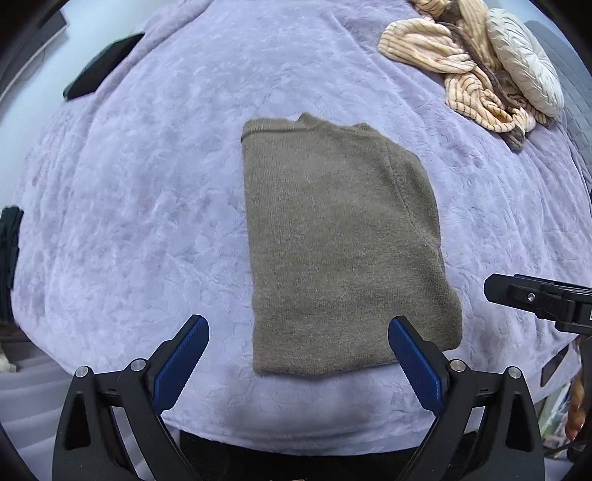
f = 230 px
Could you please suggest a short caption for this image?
A gripper hovers over a brownish garment on a lilac blanket.
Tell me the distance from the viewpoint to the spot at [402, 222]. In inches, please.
8.4
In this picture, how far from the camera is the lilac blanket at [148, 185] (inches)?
10.0
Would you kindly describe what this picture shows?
A greyish-brown piece of knitted-looking fabric lies on a soft lilac cover, with black gripper fingers with blue pads at the bottom and a striped cloth and a round cream cushion-like item at the top right.
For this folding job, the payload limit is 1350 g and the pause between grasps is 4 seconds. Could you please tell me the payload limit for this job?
1350 g
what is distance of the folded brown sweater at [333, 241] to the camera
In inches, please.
8.0
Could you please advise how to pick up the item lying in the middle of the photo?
Pinch a raised fold or edge of the fabric gently and lift it slowly so it doesn't snag or stretch.
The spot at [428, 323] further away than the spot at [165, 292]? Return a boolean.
False
